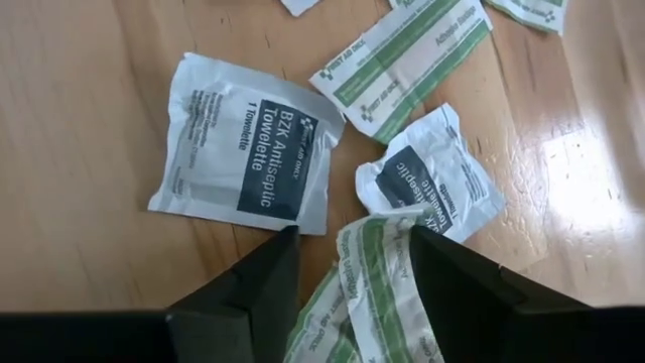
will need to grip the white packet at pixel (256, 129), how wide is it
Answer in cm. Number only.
5.0
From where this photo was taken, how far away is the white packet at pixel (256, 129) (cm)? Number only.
10.2
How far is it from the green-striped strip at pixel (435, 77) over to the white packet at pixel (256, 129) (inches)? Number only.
2.9
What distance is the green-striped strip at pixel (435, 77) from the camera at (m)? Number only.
0.128
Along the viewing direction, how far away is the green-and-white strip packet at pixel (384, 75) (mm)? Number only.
119
